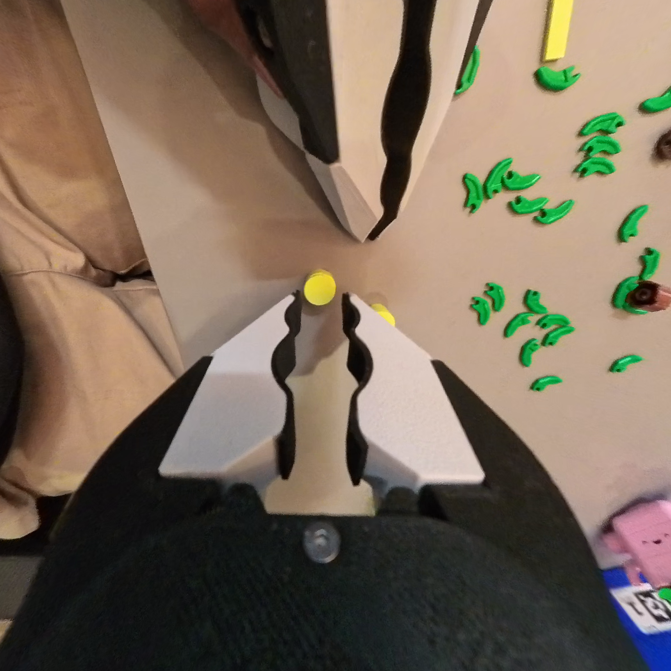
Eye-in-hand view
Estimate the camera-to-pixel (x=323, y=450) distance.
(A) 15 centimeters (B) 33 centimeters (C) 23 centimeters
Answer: C
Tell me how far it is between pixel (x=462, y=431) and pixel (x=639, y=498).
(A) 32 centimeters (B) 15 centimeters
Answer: A
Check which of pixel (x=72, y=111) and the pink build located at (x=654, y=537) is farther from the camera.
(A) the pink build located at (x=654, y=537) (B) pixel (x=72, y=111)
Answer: A
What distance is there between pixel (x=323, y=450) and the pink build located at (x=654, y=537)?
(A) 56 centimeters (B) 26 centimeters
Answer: B
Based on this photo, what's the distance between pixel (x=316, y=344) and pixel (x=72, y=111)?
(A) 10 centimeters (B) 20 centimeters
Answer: B
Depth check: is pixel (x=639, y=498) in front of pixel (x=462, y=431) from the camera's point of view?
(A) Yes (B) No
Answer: B
